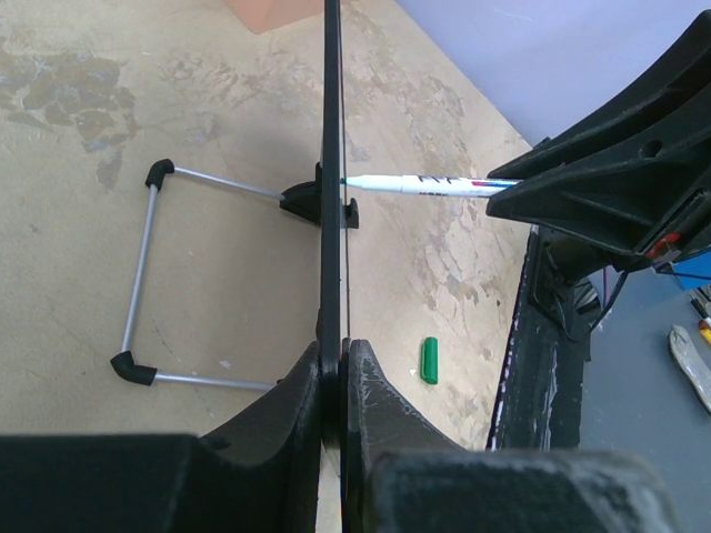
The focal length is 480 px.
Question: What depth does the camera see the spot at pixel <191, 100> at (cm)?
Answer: Somewhere near 39.2 cm.

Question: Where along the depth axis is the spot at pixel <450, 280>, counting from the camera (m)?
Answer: Approximately 0.491 m.

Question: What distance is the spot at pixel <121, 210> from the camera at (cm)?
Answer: 31.6 cm.

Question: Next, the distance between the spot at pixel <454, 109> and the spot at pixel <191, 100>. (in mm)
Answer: Just about 402 mm.

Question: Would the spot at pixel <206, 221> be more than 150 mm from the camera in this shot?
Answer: Yep.

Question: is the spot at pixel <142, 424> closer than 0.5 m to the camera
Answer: Yep.

